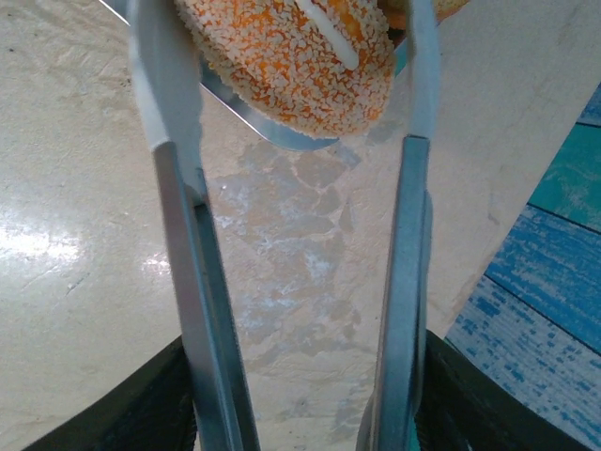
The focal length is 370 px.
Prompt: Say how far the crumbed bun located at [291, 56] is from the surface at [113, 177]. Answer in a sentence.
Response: From the crumbed bun located at [291, 56] to the surface at [113, 177] it is 103 millimeters.

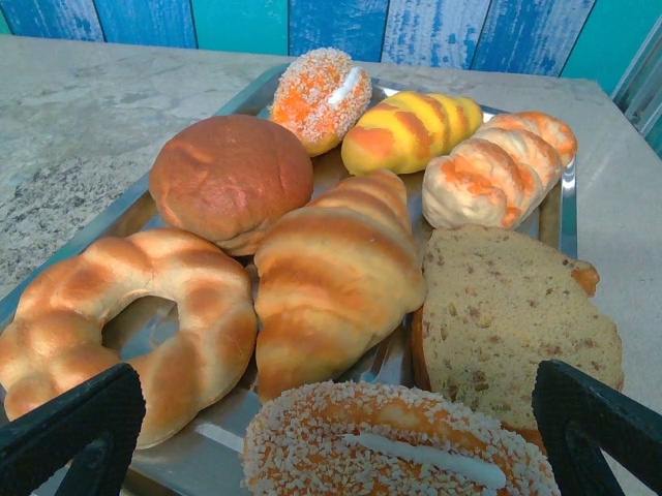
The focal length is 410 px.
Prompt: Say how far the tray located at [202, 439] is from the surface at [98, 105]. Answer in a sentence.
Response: From the tray located at [202, 439] to the surface at [98, 105] it is 284 millimeters.

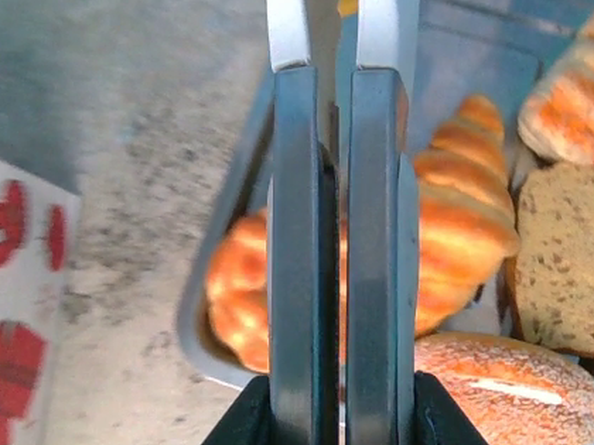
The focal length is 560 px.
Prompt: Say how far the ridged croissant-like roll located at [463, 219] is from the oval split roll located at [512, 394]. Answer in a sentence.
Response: From the ridged croissant-like roll located at [463, 219] to the oval split roll located at [512, 394] it is 92 millimeters.

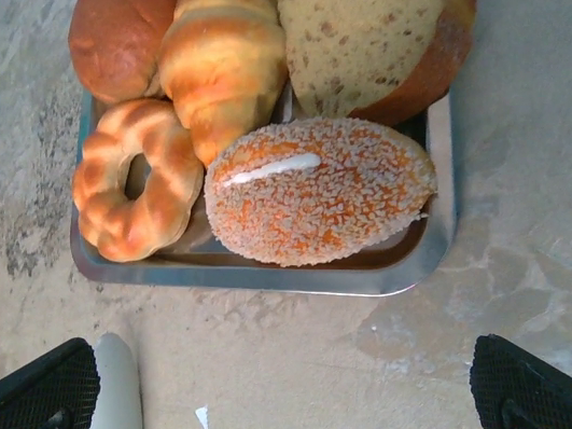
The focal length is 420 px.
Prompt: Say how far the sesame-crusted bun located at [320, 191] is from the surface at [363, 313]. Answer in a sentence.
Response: From the sesame-crusted bun located at [320, 191] to the surface at [363, 313] it is 73 millimeters.

